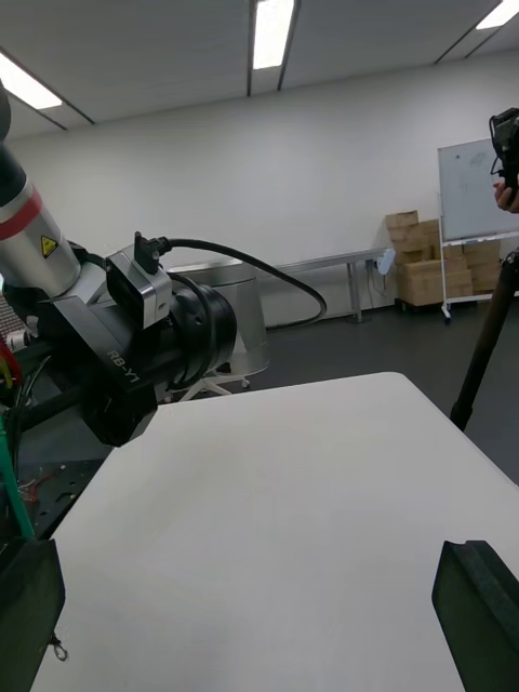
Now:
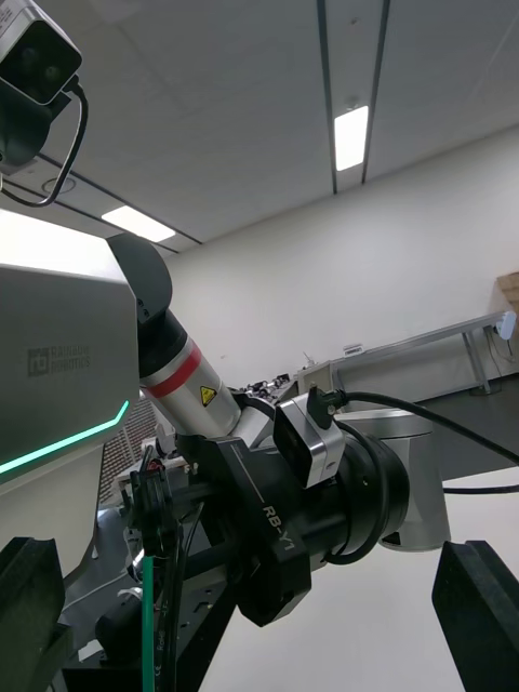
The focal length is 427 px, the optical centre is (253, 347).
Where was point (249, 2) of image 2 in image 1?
out of view
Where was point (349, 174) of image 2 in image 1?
[265, 77]
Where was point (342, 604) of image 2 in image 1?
[191, 481]
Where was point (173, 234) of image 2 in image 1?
[59, 103]
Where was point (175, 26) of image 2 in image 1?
out of view
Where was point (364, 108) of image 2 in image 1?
out of view
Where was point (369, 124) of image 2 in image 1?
[292, 22]
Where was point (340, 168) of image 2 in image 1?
[256, 66]
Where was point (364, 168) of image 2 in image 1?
[282, 73]
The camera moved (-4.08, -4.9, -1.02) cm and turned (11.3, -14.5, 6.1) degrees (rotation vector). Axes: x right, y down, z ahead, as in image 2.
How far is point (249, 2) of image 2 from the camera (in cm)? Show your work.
Same point in image 1: out of view, so can't triangulate
Depth ≈ 206.3 cm
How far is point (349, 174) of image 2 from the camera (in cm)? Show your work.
Same point in image 1: (265, 77)
Lens distortion: small
Corrected for the turn = (265, 77) rotated by (-11.3, 14.5, -6.1) degrees = (347, 172)
Shift in x = 347 - 349 = -2 px, too small to triangulate
Depth ≈ 476.7 cm
